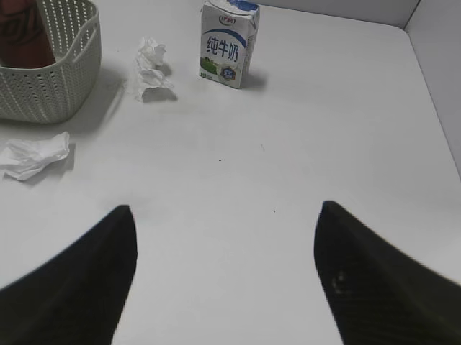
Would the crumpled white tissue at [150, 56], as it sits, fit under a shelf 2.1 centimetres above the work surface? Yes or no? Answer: no
